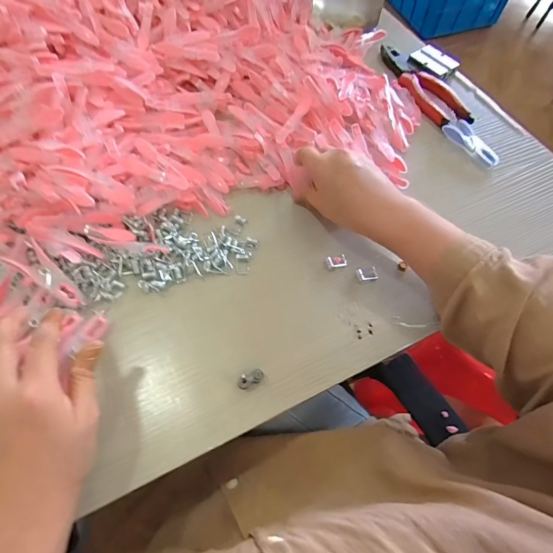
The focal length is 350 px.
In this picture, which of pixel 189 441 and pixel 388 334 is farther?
pixel 388 334

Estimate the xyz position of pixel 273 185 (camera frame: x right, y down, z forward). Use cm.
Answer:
(-0.3, -10.8, 41.7)

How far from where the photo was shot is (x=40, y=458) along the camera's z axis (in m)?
0.23

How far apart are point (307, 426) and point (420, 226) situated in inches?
9.34

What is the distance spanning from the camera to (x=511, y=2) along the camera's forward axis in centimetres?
205.2

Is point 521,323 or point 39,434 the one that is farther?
point 521,323

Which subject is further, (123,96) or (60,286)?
(123,96)

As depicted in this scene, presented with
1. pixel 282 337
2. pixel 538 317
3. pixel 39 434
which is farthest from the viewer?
pixel 282 337

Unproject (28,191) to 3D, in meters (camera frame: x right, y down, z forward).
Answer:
(-0.256, -0.088, 0.363)

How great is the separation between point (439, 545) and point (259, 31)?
59.4 centimetres

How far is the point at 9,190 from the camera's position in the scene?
1.199ft

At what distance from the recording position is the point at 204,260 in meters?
0.37

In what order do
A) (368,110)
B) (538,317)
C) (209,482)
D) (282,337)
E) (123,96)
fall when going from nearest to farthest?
(538,317)
(282,337)
(209,482)
(123,96)
(368,110)

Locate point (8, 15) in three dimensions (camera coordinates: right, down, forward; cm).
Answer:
(-30.0, -29.2, 39.3)

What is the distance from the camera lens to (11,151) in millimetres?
373

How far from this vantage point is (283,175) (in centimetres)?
42.3

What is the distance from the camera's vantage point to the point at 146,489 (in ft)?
1.39

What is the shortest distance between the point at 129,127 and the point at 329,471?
17.10 inches

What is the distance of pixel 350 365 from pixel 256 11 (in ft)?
1.68

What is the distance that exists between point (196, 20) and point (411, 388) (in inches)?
22.69

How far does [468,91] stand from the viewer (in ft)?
1.70

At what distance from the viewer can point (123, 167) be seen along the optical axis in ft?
1.27

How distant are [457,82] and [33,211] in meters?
0.59
